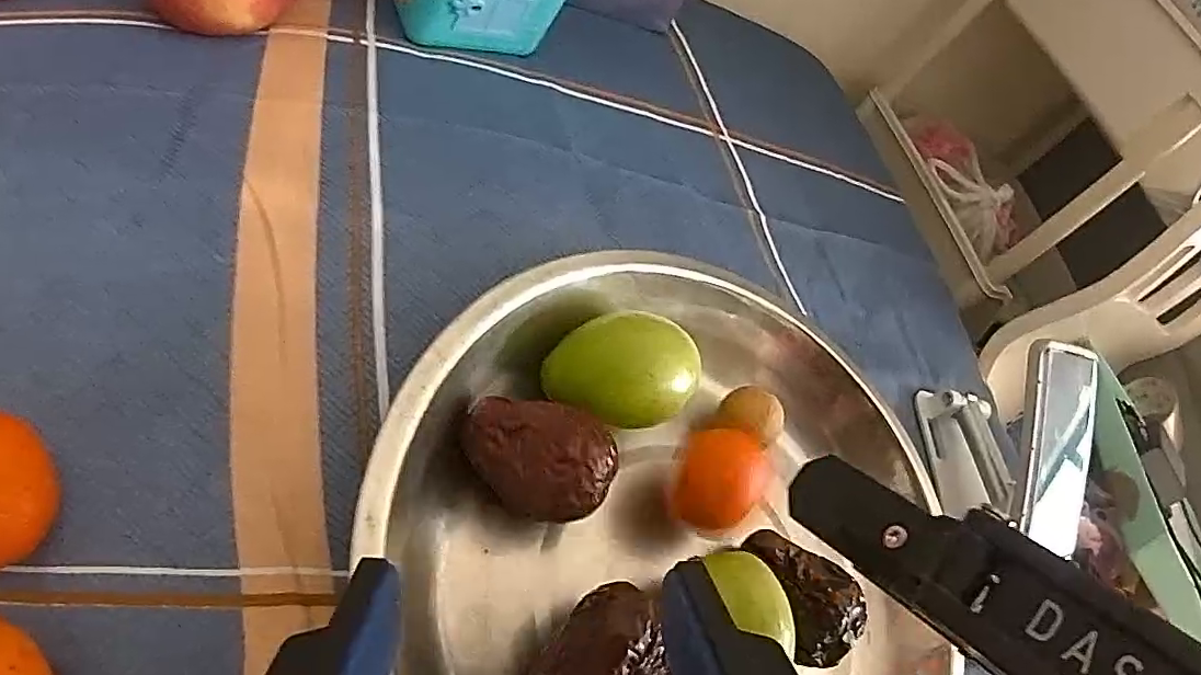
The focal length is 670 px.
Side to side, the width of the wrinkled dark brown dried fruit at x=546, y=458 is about 42 mm.
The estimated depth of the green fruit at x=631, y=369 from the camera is 200 mm.
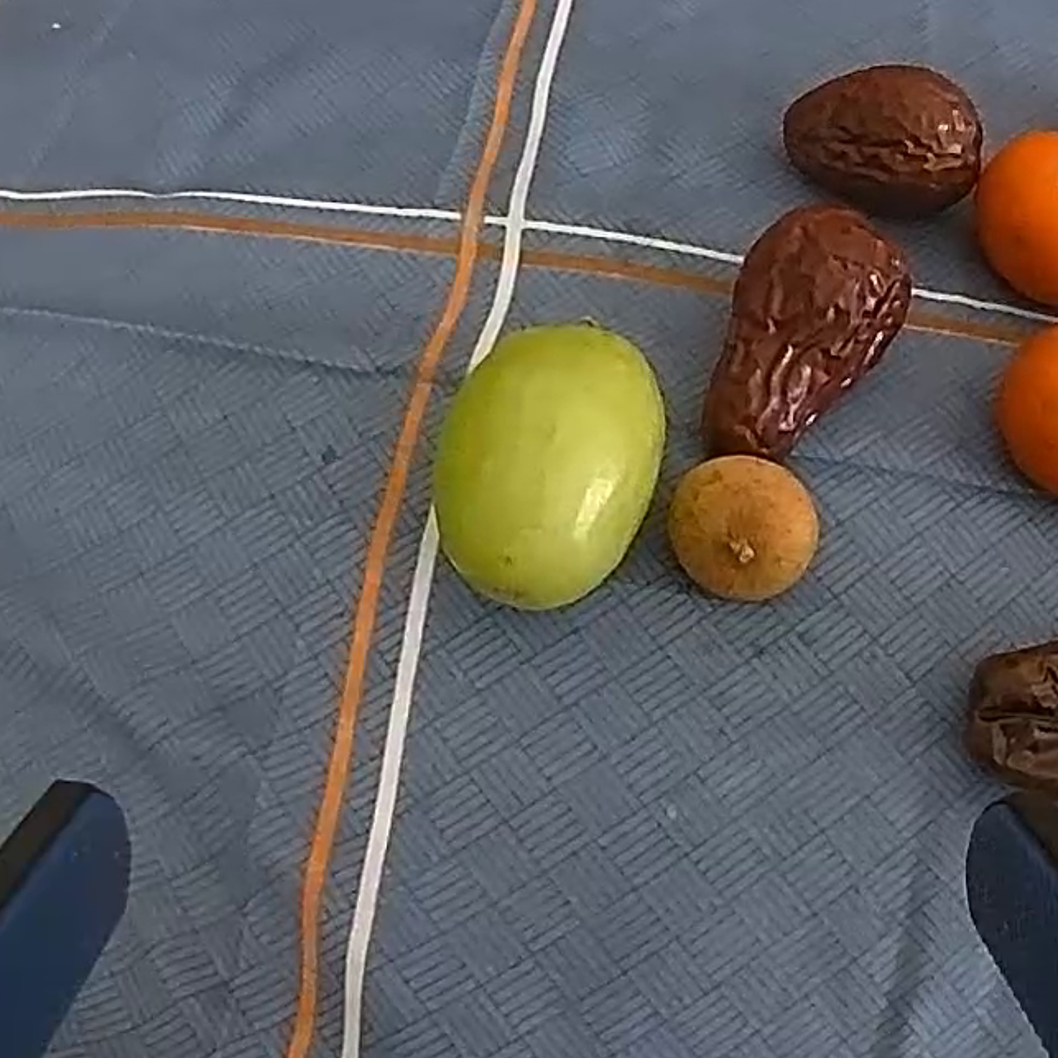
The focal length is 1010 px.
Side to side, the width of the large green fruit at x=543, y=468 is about 36 mm.
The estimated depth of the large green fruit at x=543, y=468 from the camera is 159 mm.
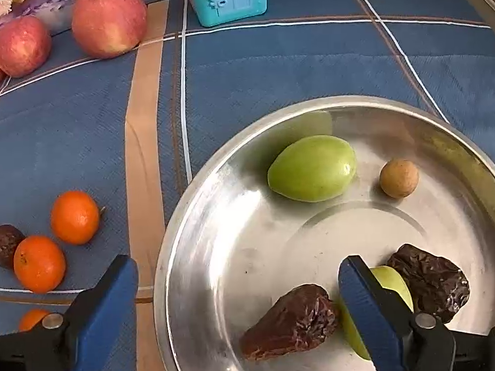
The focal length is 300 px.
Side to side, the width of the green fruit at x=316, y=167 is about 50 mm.
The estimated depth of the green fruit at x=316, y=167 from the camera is 160 mm.
